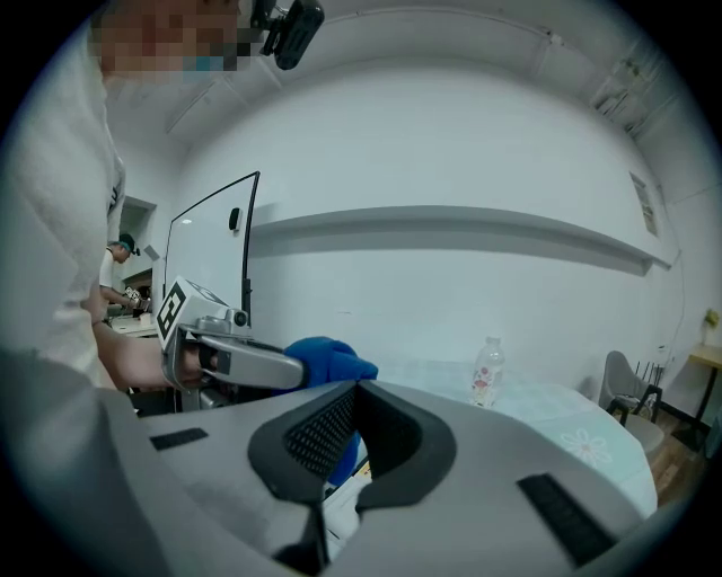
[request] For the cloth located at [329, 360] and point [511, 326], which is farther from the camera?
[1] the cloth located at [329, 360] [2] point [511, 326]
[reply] 2
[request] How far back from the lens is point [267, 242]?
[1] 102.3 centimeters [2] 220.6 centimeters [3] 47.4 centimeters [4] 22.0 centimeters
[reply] 1
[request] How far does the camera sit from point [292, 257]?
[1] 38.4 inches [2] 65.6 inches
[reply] 1
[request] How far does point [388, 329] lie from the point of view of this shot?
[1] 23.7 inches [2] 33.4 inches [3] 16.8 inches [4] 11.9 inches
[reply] 2
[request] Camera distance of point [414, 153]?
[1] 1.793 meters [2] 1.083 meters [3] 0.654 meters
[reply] 3
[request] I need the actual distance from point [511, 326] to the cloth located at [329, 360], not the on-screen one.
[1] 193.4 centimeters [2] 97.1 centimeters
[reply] 2
